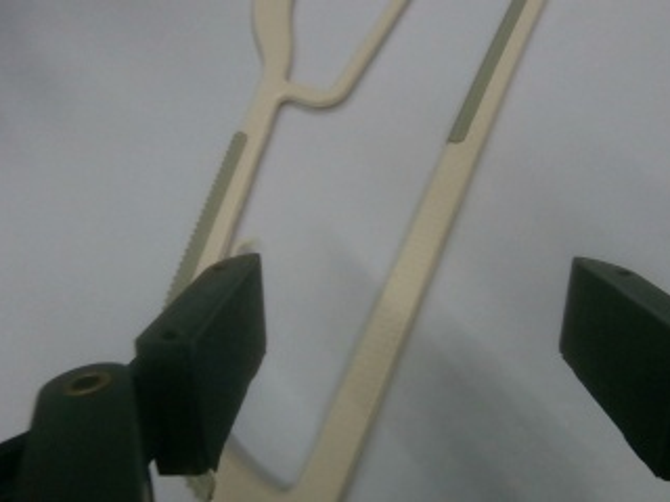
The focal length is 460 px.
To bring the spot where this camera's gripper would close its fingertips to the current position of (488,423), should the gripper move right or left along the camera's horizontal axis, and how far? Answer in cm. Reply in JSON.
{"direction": "right", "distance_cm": 2.5}

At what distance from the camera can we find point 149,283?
15.3 cm

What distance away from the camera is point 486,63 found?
0.18 meters

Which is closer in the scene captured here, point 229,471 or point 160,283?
point 229,471

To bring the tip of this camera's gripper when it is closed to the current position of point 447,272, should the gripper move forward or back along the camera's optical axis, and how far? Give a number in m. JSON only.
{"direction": "forward", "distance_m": 0.032}

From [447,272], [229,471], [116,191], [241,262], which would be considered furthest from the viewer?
[116,191]

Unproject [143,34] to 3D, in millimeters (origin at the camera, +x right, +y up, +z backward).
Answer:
(-83, 95, -206)

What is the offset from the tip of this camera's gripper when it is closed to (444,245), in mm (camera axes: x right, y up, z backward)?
(18, 8, -36)

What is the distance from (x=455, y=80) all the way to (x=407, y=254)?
0.263ft

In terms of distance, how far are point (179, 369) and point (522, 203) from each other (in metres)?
0.13

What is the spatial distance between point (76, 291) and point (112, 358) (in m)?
0.03

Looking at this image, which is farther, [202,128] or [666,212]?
[202,128]

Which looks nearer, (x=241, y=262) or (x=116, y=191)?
(x=241, y=262)

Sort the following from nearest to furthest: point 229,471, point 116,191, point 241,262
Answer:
point 241,262 → point 229,471 → point 116,191

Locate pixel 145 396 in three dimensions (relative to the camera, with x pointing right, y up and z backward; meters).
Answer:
(-0.027, -0.021, -0.067)

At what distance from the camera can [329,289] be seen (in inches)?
5.70

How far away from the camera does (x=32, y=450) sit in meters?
0.05

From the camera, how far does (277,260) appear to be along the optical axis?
15.1 cm

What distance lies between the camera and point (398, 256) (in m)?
0.15

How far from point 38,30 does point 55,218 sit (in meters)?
0.10

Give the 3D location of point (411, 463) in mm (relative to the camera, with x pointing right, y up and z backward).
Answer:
(21, -57, -121)

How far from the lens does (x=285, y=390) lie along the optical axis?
13.3 centimetres

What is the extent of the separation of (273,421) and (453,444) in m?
0.05

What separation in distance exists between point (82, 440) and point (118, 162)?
142mm

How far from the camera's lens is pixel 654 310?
69 millimetres

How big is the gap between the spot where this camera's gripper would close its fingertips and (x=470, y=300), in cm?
3.8

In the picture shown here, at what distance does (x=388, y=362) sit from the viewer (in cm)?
13.2
